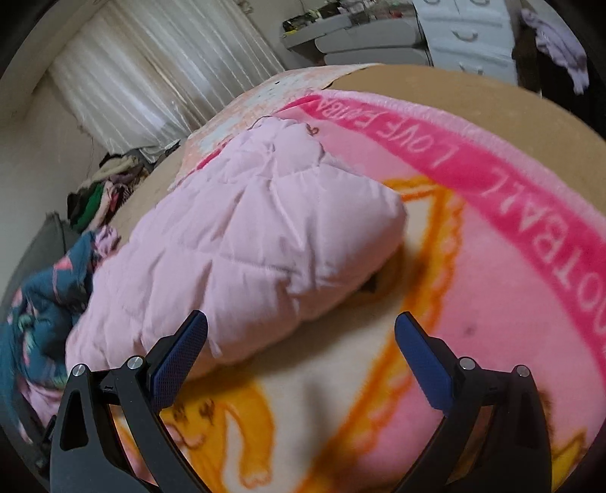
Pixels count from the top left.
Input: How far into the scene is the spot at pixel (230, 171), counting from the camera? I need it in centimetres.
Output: 22 centimetres
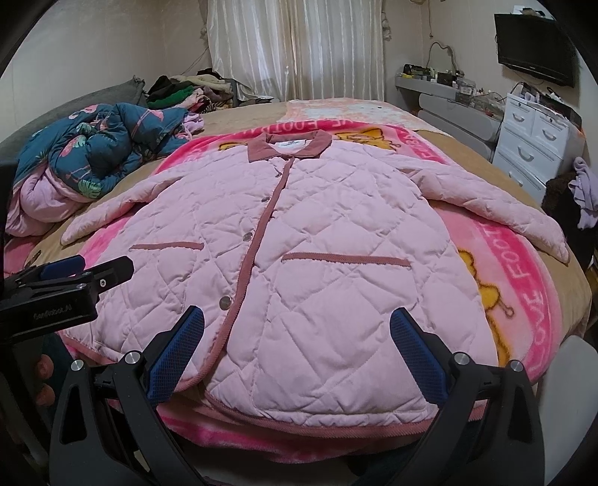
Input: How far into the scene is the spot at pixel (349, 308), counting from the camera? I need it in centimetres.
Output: 20 centimetres
